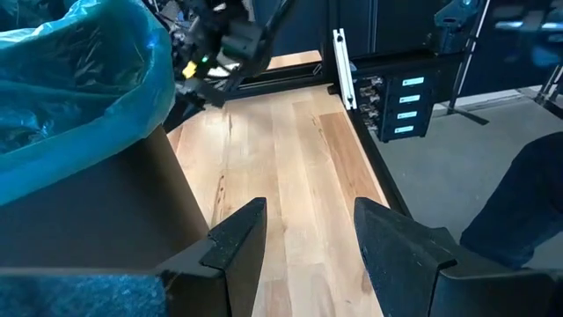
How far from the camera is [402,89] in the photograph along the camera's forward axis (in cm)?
62.0

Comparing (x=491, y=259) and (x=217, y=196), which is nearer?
(x=217, y=196)

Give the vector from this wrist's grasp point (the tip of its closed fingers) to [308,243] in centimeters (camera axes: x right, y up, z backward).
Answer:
(2.0, -8.1, -23.5)

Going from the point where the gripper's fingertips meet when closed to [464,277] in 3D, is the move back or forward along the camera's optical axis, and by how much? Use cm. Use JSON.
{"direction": "back", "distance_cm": 5.9}

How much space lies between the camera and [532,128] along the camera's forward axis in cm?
150.5

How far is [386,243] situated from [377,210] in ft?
0.046

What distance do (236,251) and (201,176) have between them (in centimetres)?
40.6

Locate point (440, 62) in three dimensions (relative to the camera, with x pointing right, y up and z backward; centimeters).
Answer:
(32.9, 20.5, -59.2)

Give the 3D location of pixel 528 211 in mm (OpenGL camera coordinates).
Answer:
(573, -119, -658)

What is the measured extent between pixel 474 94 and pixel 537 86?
1.243ft

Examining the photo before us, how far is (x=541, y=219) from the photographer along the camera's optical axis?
25.41 inches

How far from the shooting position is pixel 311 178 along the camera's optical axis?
16.51 inches

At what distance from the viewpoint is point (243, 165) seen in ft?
1.505

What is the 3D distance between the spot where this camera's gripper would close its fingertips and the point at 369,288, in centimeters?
23.4

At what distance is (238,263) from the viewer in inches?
2.71

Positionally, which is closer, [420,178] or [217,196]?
[217,196]

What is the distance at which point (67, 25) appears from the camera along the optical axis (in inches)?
4.41

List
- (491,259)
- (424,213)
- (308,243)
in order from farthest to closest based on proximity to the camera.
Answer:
(424,213)
(491,259)
(308,243)

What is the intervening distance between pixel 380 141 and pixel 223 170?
17.05 inches

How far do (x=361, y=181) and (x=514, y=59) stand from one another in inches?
70.16

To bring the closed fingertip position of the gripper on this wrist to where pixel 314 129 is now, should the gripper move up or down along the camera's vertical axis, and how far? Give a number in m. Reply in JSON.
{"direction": "up", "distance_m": 0.073}

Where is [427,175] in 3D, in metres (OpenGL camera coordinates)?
(0.698, -0.072, -1.367)

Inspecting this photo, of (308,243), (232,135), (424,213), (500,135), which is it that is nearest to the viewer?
(308,243)

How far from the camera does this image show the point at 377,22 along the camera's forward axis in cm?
129.9

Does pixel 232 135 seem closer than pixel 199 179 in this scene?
No

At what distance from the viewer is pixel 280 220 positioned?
374mm

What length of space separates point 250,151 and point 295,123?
0.335 ft
